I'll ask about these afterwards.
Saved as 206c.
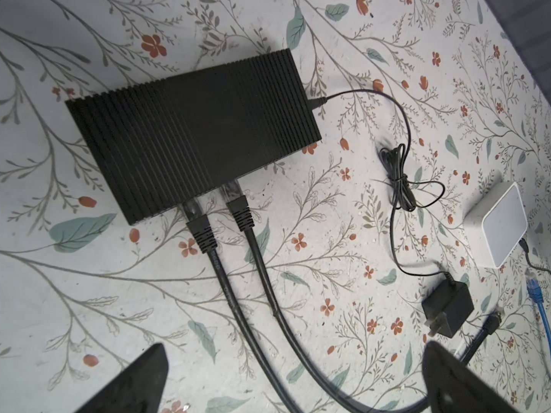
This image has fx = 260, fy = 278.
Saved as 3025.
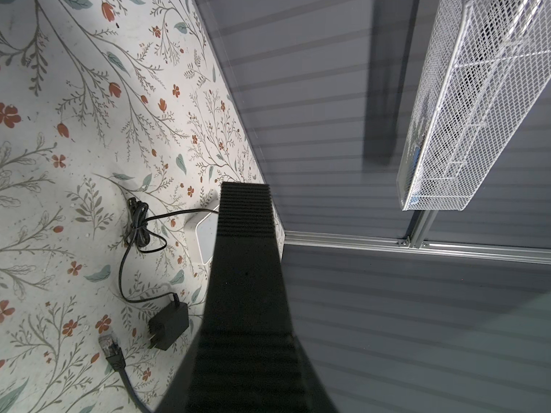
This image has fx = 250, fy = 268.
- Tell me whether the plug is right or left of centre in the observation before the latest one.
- Right
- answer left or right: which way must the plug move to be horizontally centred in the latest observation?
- Right
